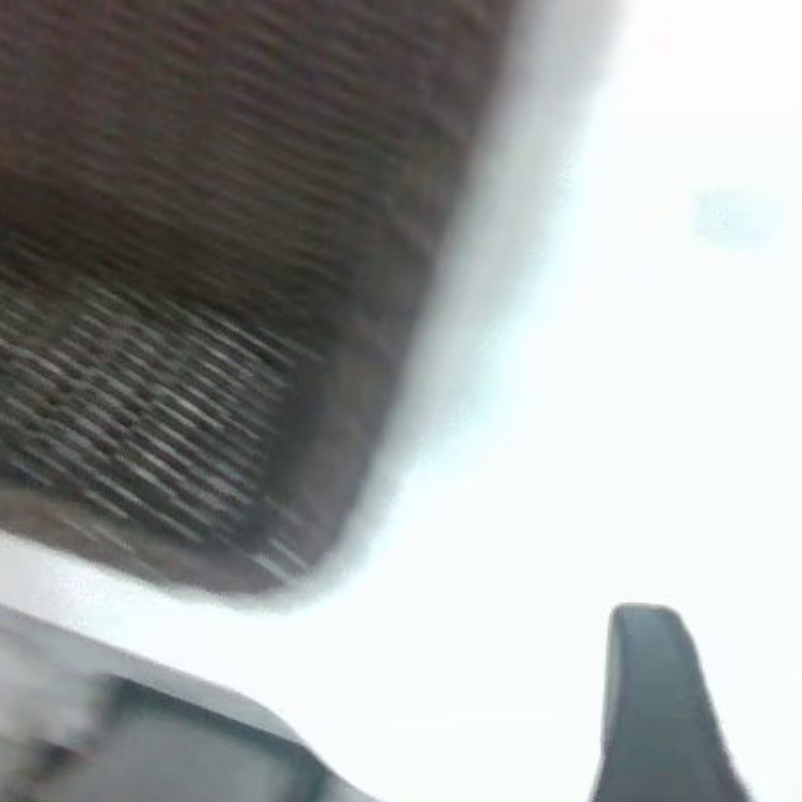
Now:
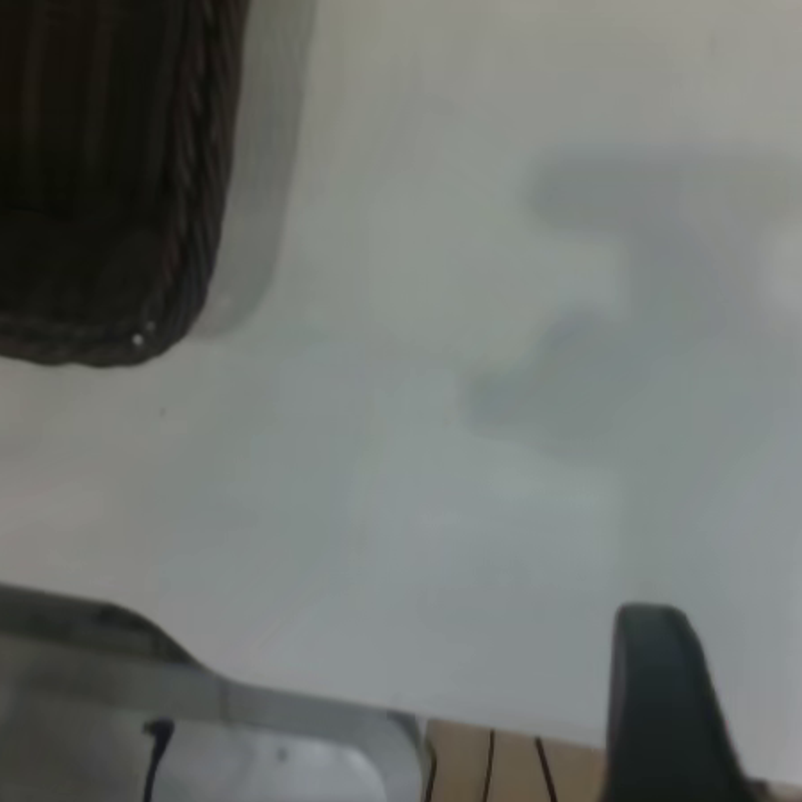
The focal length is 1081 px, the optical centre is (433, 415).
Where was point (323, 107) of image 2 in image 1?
[549, 187]
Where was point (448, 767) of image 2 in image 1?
hidden
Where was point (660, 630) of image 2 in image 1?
on the gripper
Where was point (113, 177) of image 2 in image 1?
[269, 253]
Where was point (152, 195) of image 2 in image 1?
[315, 284]
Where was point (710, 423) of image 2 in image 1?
out of view
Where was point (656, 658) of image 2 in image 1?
on the gripper
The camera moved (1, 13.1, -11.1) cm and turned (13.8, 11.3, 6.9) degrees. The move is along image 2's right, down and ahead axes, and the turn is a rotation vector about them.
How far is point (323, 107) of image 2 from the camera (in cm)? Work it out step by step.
Match in image 1: (549, 187)
Lens distortion: small
With the camera's turn undone = (549, 187) rotated by (-13.8, -11.3, -6.9) degrees = (322, 452)
Parallax in y = 452 - 107 = 345 px
Pixels from centre = 452 - 415 = 37 px
Depth = (focal length * move down - pixels from centre * move ahead) / parallax = (1081 * 13.1 - 37 * (-11.1)) / 345 = (14161.1 - (-410.7)) / 345 = 14571.8 / 345 = 42.2 cm
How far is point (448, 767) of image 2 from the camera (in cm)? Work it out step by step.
Match in image 1: hidden, so can't triangulate
Depth: about 88.4 cm
